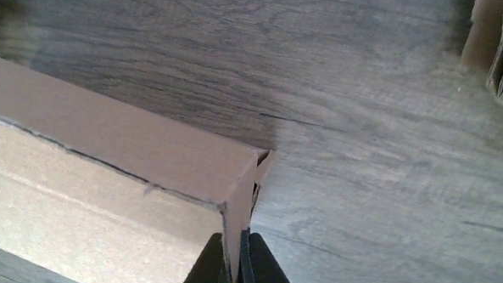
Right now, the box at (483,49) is 269 mm from the gripper tips.
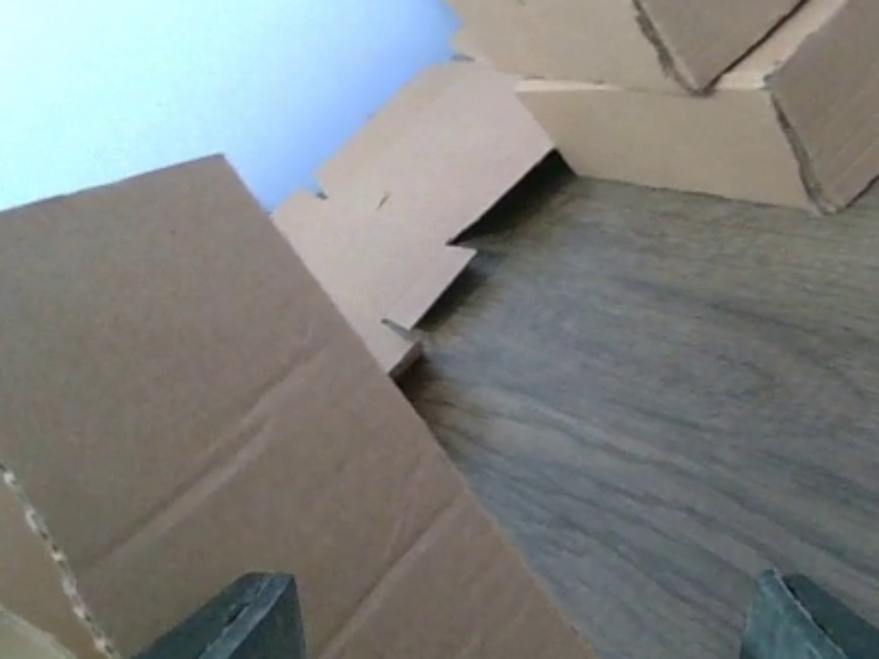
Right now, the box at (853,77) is 267 mm from the gripper tips.
